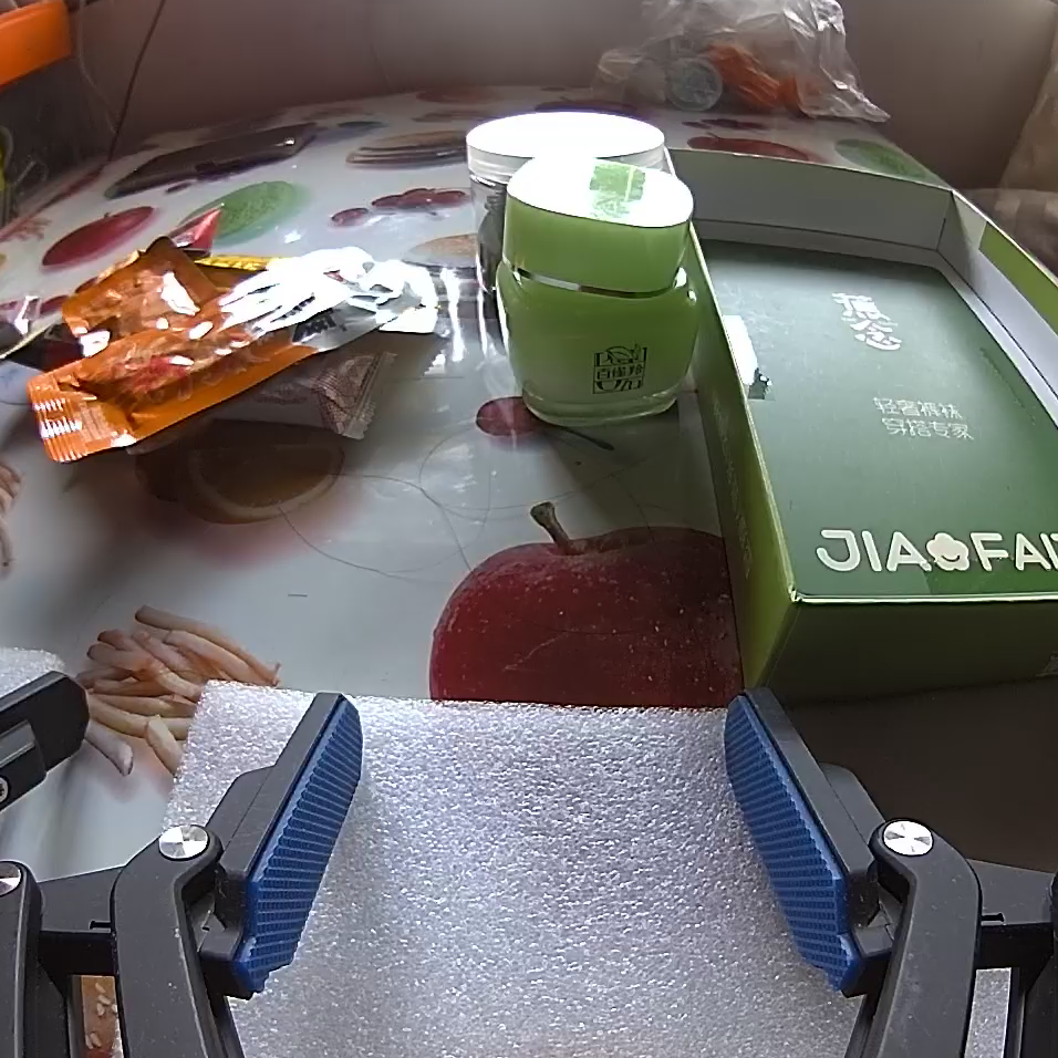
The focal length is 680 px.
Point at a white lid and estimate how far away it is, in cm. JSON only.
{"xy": [499, 146], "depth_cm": 20.2}
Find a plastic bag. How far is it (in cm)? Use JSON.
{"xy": [739, 26], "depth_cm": 41.1}
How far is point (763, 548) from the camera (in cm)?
12.4
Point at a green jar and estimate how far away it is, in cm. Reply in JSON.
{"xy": [592, 281], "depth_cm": 15.7}
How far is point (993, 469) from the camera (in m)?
0.171
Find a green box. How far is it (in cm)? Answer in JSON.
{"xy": [955, 486], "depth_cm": 16.7}
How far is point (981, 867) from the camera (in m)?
0.068
